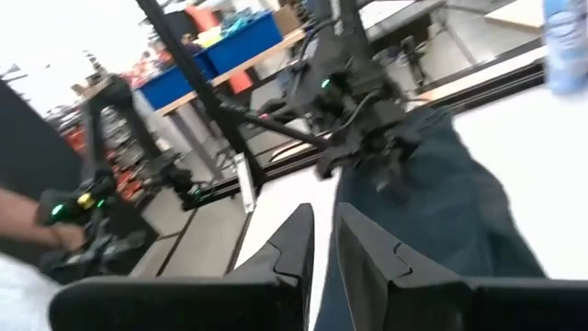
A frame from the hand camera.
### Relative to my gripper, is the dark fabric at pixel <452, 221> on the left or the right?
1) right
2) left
1

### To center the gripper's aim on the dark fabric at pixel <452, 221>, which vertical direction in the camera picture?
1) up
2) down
2

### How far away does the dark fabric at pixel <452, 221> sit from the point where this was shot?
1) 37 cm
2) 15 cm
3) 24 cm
1

